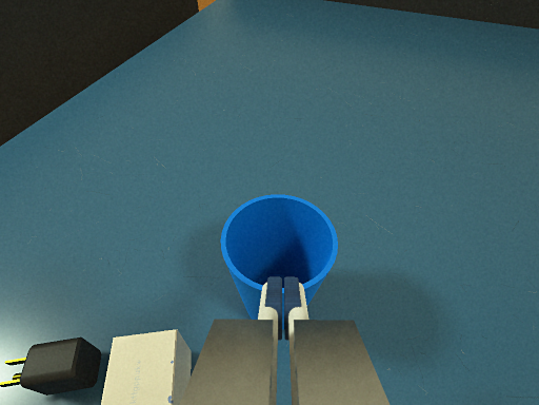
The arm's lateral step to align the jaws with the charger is 5.4 inches left.
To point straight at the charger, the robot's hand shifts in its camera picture down.
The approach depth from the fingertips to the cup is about 4.5 inches.
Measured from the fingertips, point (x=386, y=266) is 7.3 inches away.
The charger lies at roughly 7.5 inches from the camera.
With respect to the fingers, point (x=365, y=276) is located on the right.
